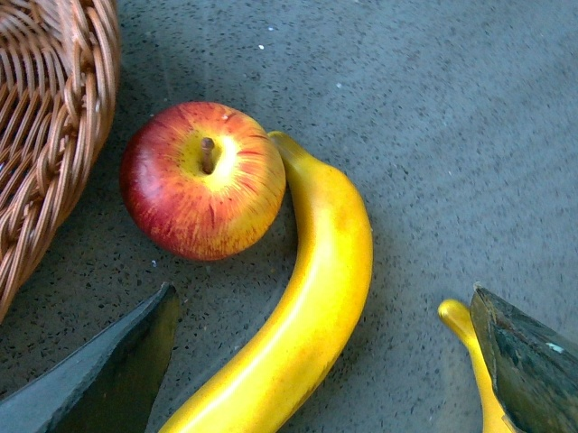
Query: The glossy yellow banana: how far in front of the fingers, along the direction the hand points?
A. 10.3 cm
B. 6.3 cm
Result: B
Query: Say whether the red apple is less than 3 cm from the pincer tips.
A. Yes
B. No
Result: B
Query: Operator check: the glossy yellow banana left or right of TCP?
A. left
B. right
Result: B
